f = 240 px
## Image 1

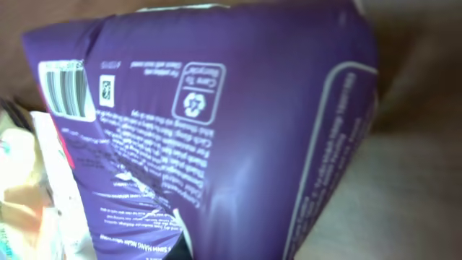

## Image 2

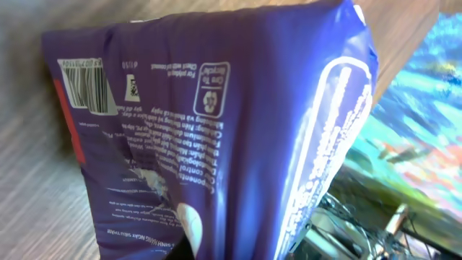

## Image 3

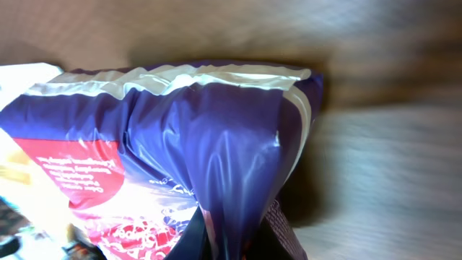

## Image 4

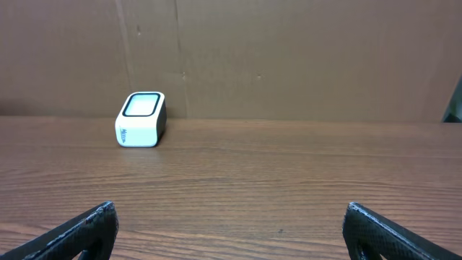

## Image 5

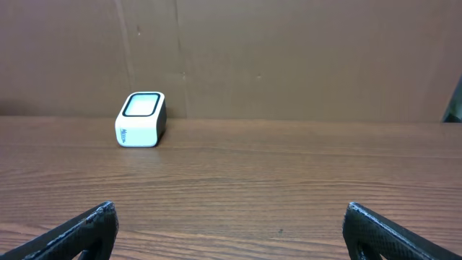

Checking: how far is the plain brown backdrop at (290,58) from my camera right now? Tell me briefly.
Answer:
Estimated at 22.3 in.
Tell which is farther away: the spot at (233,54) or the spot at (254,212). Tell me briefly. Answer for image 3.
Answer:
The spot at (233,54), I'd say.
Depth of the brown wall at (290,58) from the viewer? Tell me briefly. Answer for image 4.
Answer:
Close to 22.3 in.
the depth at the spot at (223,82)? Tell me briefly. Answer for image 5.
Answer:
23.9 in or so.
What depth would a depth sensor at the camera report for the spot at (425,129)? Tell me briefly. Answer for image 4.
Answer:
22.2 in, roughly.
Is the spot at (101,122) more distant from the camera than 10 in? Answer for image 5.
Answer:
Yes.
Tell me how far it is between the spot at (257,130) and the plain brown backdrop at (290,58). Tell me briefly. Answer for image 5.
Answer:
Looks like 7.4 in.
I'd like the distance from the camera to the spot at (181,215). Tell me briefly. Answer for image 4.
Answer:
It's 13.1 in away.
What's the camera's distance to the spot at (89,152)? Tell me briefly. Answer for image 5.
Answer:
Somewhere near 19.5 in.
